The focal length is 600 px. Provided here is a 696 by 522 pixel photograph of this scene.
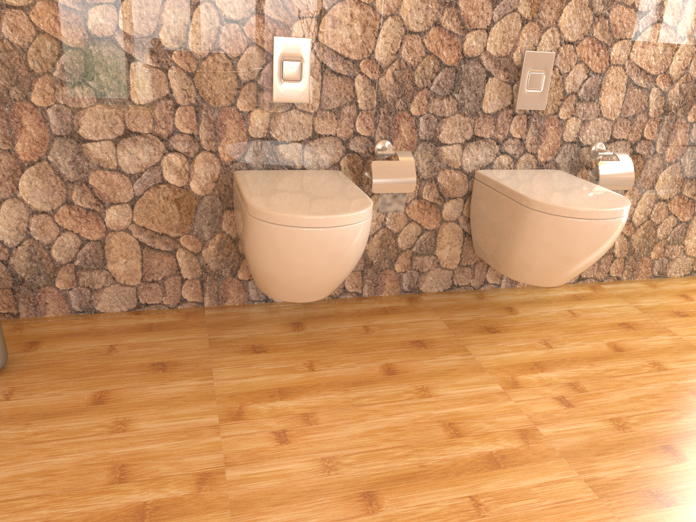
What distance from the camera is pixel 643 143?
2.39 meters

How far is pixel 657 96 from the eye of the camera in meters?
2.32

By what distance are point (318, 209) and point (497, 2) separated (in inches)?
39.6

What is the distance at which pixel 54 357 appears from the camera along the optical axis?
181 centimetres

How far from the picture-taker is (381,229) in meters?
2.22

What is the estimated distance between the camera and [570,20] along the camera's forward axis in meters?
2.11

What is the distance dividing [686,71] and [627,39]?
315mm

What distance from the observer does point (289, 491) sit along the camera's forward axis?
1.36 meters

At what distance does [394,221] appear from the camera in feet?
7.29

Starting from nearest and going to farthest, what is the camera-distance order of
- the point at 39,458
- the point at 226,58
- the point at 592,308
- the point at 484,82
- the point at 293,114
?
the point at 39,458 → the point at 226,58 → the point at 293,114 → the point at 484,82 → the point at 592,308

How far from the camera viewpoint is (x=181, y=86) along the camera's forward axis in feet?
6.07

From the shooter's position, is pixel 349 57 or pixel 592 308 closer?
pixel 349 57

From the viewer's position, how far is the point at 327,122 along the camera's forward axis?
201cm

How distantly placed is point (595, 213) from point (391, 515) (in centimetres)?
109

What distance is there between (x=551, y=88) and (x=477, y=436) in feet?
4.29

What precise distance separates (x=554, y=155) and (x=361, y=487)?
4.94ft

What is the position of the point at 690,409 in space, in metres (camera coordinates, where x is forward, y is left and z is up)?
(1.77, -1.00, -0.44)

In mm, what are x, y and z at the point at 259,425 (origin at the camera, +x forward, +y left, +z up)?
(1571, 229, -430)

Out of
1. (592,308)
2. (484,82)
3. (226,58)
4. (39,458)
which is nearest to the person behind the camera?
(39,458)

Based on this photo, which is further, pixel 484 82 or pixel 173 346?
pixel 484 82

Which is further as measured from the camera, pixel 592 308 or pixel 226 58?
pixel 592 308

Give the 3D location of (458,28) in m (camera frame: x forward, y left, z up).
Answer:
(2.02, -0.37, 0.78)

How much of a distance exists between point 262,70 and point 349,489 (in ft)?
4.15
